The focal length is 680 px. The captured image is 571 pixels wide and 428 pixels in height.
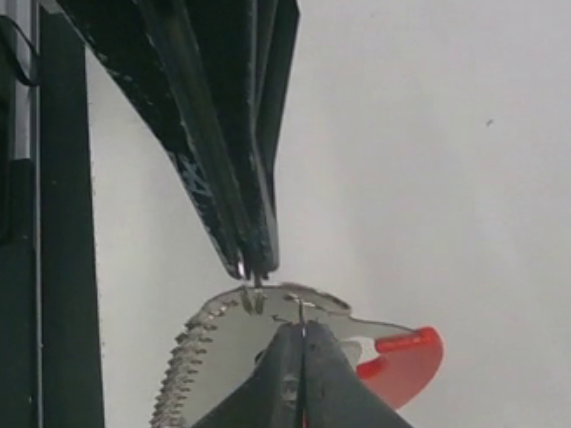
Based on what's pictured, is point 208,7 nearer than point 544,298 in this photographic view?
Yes

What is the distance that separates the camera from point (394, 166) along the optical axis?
45.0cm

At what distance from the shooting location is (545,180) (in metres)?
0.442

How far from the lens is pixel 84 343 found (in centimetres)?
38.2

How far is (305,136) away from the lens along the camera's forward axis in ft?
1.521

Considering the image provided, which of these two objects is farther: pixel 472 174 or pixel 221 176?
pixel 472 174

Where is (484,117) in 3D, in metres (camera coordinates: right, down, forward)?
(0.139, -0.067, 0.473)

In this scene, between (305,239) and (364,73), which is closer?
(305,239)

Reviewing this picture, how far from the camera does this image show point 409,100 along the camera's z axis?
19.00 inches

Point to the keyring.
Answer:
[208, 345]

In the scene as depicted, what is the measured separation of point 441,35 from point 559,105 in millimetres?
103

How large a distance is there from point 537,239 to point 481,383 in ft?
0.345

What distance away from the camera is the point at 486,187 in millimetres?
439

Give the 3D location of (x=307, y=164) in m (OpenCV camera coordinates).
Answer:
(0.015, -0.032, 0.450)

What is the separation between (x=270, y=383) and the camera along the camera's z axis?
0.107 meters

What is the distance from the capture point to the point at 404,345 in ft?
0.706

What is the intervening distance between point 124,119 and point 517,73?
0.282 m
